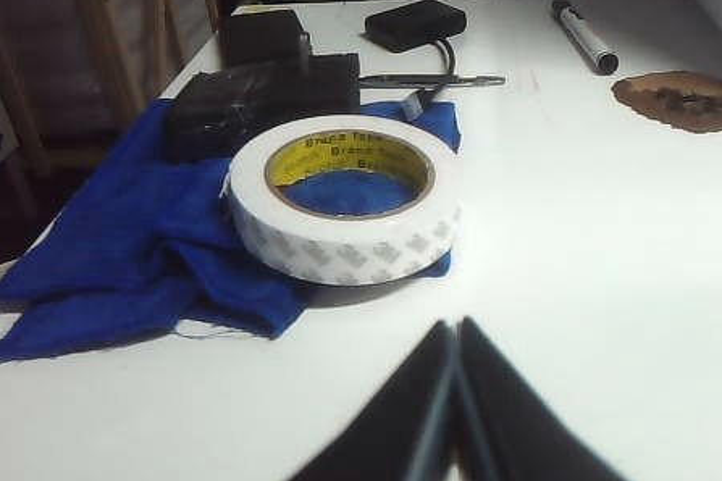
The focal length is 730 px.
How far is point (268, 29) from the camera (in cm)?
64.5
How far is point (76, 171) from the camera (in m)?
2.025
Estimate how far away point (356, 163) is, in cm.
40.6
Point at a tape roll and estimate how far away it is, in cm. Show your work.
Location: (306, 244)
Opposite edges: (230, 200), (457, 200)
Size in pixels = 457 - 230 = 227 px
Physical size ≈ 10.8 cm
Distance from the camera = focal length · physical size / size in pixels = 730 · 10.8 / 227 = 34.7 cm
